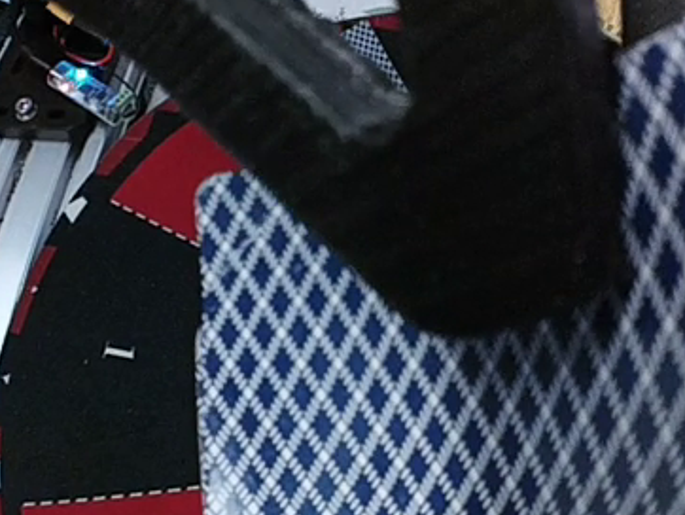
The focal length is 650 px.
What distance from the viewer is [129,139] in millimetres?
303

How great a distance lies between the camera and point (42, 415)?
239 millimetres

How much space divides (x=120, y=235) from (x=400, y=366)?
24.9 cm

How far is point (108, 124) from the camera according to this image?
0.306 meters

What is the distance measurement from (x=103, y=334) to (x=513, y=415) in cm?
23.9

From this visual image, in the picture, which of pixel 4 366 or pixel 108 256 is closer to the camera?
pixel 4 366

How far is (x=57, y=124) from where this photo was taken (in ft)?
0.982

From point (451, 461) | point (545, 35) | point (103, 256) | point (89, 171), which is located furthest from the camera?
point (89, 171)

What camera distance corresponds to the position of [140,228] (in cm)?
28.3

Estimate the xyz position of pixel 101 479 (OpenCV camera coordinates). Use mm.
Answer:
(-95, 86, 230)

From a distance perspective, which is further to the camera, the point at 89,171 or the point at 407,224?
the point at 89,171

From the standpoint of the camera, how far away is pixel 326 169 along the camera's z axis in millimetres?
43

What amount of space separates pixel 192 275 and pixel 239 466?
21.9 cm

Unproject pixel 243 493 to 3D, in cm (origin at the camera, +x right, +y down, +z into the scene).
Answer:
(-1.0, 2.4, 6.2)

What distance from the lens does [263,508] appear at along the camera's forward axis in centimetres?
6.1

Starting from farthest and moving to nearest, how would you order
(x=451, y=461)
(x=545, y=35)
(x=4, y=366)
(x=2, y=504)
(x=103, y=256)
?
(x=103, y=256), (x=4, y=366), (x=2, y=504), (x=451, y=461), (x=545, y=35)

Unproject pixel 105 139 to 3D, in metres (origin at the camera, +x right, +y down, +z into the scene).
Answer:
(-0.121, -0.060, 0.309)

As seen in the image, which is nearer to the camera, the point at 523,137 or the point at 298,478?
the point at 523,137

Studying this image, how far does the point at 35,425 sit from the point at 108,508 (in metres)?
0.047

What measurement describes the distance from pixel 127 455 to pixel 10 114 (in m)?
0.188

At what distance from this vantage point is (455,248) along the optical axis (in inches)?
1.62

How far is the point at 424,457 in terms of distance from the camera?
0.054m
